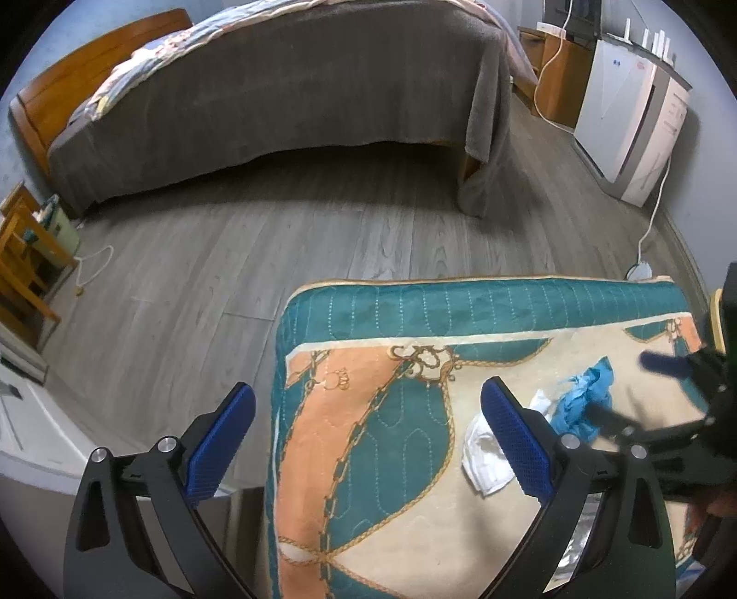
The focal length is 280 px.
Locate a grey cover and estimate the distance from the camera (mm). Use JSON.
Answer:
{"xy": [295, 92], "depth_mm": 475}

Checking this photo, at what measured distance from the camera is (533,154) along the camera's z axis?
78.9 cm

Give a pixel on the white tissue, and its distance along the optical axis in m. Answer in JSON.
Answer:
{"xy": [484, 452], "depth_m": 0.163}

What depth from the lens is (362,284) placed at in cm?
25.3

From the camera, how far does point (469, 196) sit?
1.941 ft

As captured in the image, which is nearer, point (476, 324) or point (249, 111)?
point (476, 324)

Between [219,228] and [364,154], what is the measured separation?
47.1 centimetres

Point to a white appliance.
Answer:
(636, 111)

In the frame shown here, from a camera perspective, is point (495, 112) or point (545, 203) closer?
point (495, 112)

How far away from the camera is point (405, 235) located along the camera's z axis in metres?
0.590

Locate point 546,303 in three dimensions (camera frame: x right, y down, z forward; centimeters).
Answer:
(15.7, -0.1, 21.6)

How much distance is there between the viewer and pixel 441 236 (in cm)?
58.4

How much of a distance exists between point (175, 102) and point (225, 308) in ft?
1.953

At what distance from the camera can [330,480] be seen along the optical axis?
0.545 ft

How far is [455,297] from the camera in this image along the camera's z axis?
0.225 meters

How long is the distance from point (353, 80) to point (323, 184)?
305mm

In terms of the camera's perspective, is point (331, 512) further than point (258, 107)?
No

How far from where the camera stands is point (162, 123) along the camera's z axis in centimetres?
52.2

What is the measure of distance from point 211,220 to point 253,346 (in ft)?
1.396

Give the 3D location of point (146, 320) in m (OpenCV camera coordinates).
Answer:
(-0.524, 0.040, 0.517)
